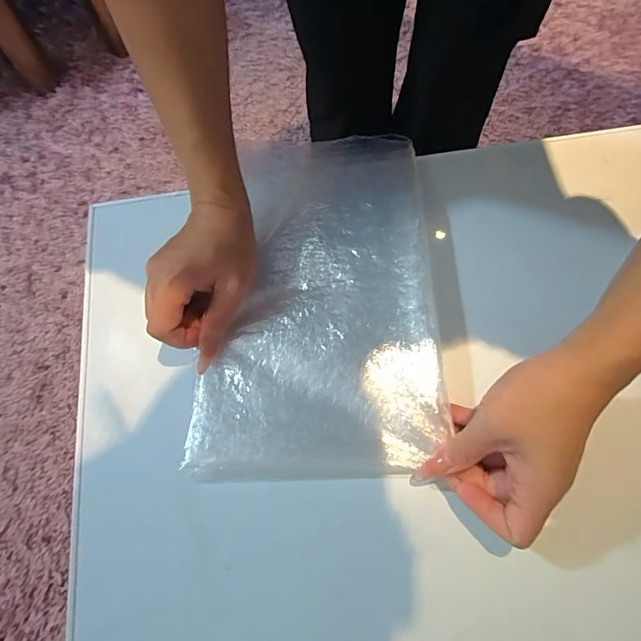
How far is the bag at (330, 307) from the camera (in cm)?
31.2
